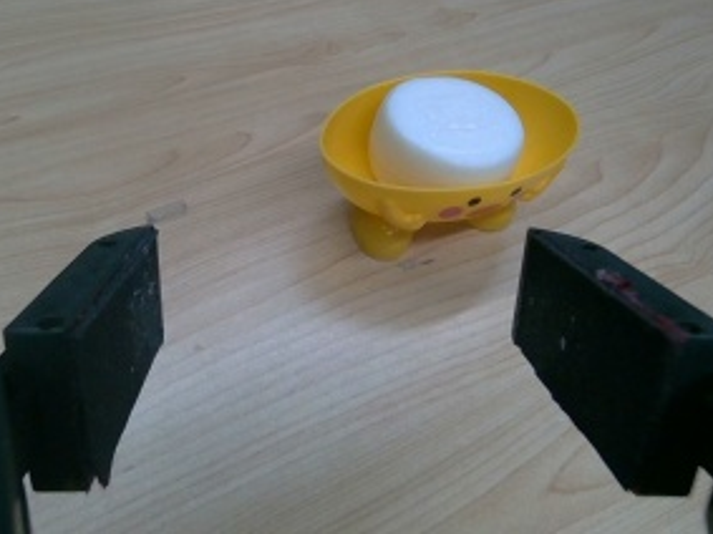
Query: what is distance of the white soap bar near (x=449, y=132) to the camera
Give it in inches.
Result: I'd estimate 9.1in.
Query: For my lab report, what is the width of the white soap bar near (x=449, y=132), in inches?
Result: That'd be about 2.6in.
